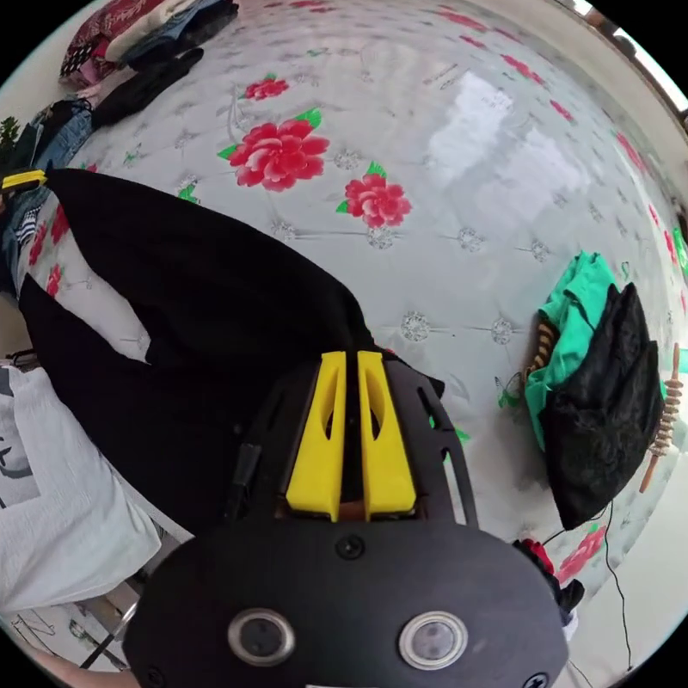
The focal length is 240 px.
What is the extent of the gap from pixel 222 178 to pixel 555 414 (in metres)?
0.48

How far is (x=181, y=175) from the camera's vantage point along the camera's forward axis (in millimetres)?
266

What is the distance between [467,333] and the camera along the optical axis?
266 mm

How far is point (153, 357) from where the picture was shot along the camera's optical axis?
266 millimetres

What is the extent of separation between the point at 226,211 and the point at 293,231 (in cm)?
9.9

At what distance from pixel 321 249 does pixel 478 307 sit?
0.653 feet

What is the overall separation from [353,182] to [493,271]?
0.681 feet

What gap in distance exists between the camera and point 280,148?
26.8 cm

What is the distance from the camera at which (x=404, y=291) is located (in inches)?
10.52

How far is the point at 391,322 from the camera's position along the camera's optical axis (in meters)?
0.27

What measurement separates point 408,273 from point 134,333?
0.37 metres

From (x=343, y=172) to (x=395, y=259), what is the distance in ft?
0.44

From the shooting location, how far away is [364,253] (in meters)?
0.27

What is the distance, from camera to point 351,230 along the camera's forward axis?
0.877ft

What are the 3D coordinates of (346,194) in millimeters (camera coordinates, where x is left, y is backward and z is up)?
(-3, -268, 184)

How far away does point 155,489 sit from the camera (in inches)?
9.93

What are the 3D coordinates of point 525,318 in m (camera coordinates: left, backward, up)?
(-0.237, -0.265, 0.037)

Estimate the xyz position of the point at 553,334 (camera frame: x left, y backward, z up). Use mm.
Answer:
(-261, -235, 16)
